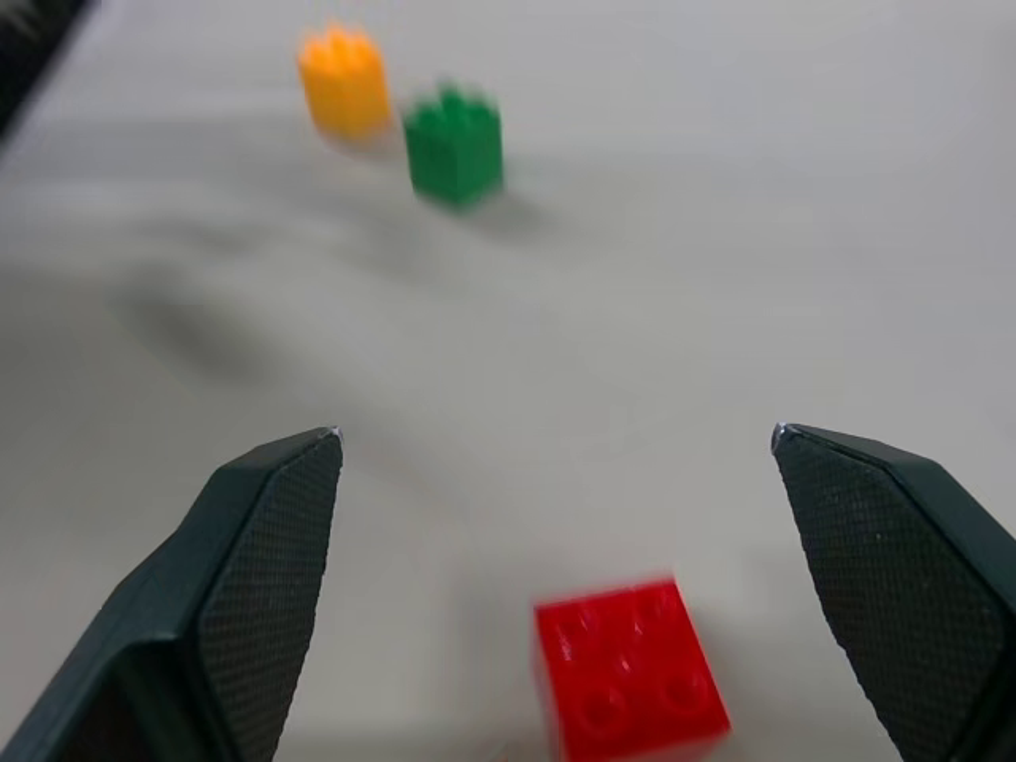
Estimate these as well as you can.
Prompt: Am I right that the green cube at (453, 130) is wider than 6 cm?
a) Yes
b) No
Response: b)

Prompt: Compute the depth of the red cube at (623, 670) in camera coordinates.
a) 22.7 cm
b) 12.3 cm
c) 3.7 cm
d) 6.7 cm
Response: b)

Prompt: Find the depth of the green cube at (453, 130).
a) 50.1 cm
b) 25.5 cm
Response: b)

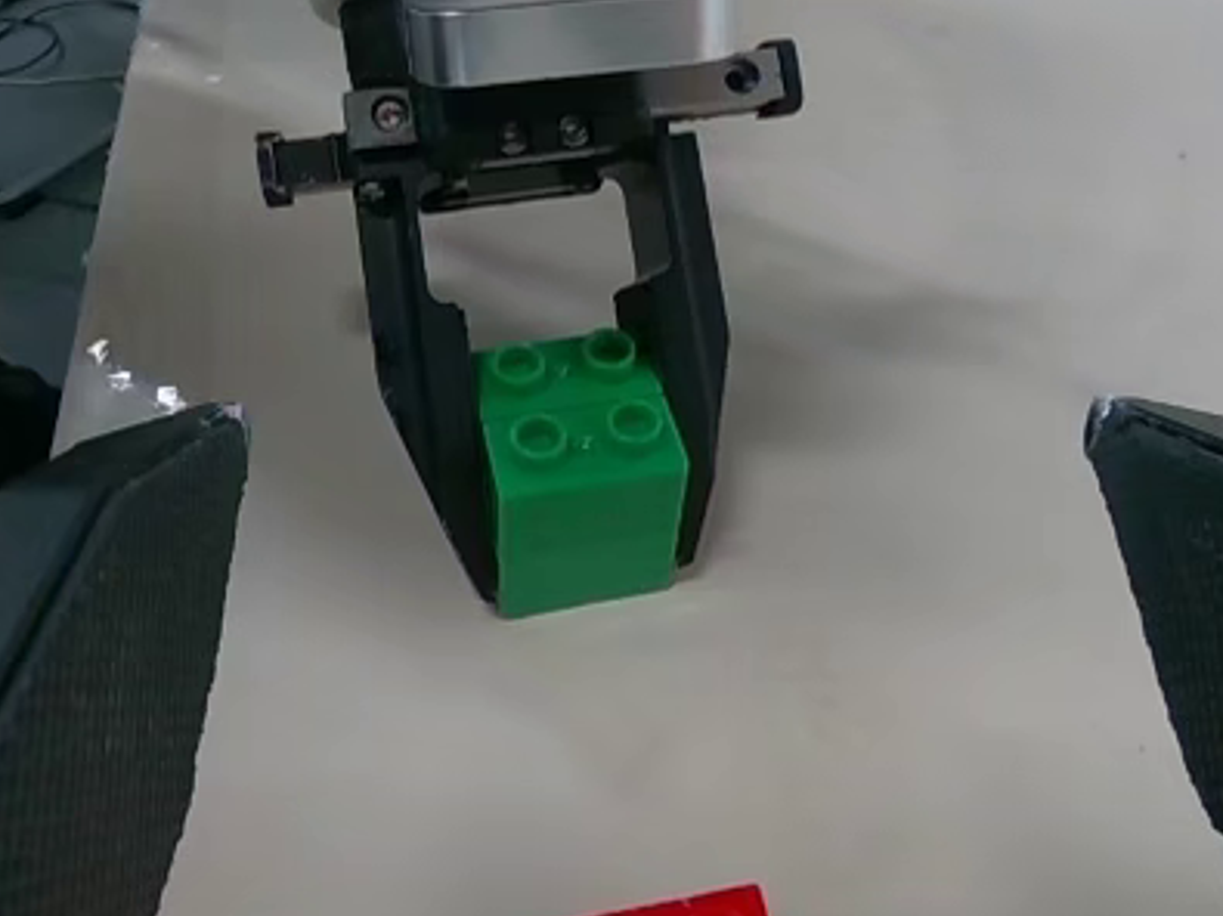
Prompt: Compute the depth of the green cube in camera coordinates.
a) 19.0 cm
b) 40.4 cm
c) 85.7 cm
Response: a)

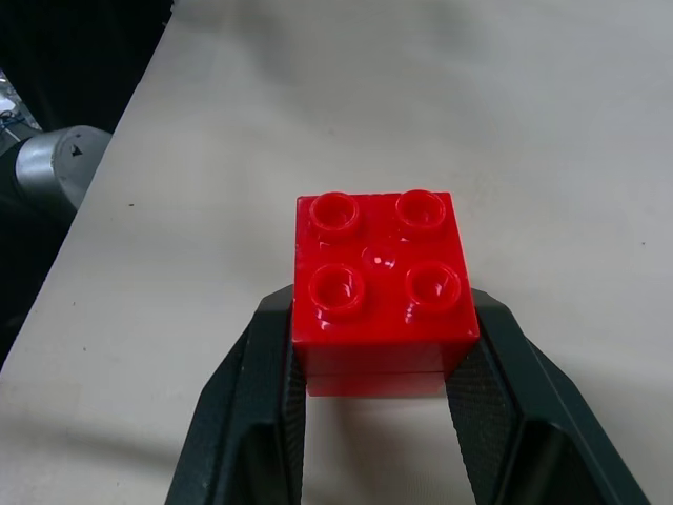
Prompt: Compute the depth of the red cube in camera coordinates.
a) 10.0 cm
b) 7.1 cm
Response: b)

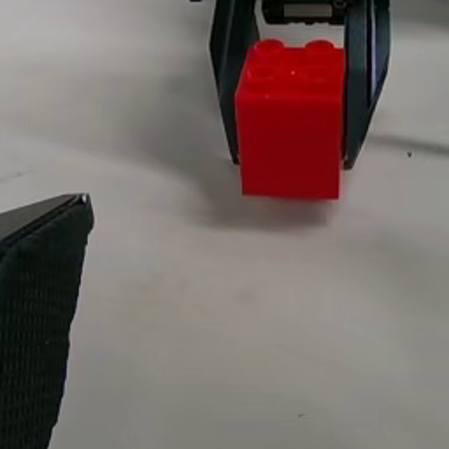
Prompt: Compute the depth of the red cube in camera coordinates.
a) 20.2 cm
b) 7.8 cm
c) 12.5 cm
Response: a)

